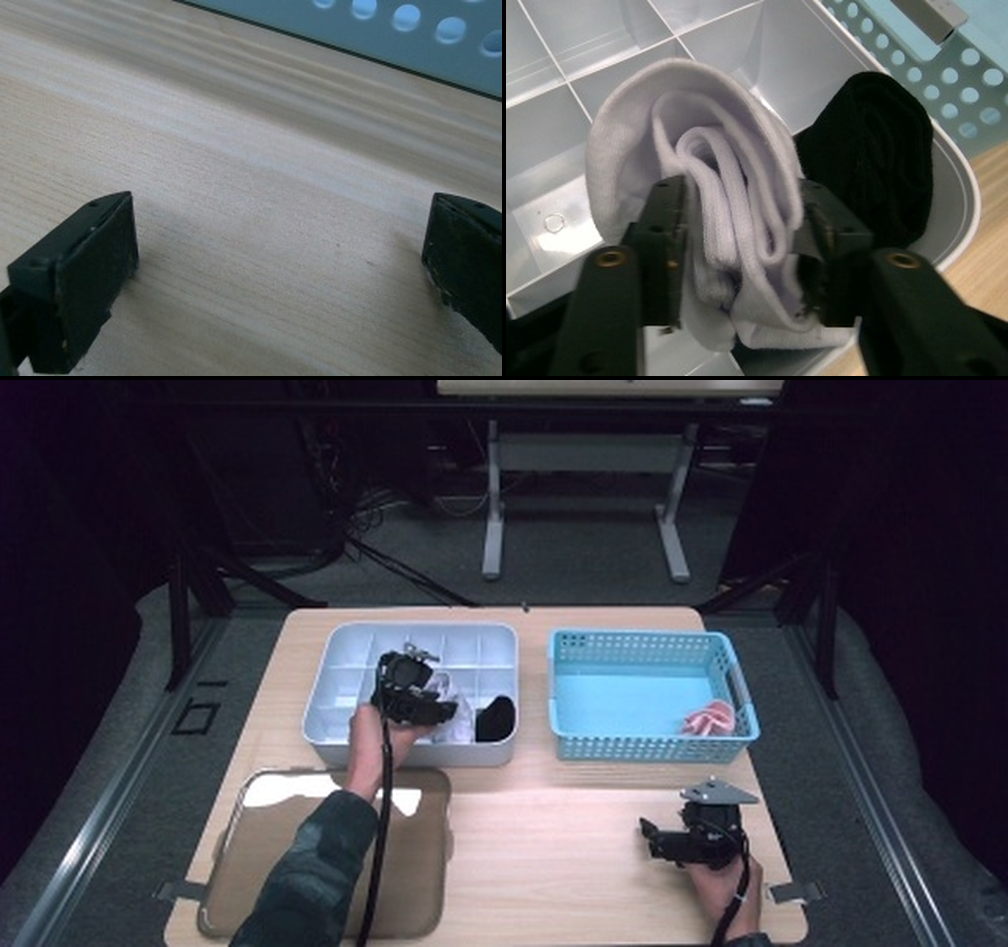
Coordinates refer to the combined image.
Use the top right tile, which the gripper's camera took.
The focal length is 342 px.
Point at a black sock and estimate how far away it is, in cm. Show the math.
Pixel: (870, 147)
Edge pixels: (828, 103), (930, 205)
Size in the image = sqrt((930 - 828)^2 + (205 - 103)^2) = 144 px
Physical size: about 5.7 cm
Distance from the camera = focal length * physical size / size in the image = 342 * 5.7 / 144 = 13.5 cm
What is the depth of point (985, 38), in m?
0.161
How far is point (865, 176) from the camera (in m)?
0.140
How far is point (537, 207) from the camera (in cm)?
19.6
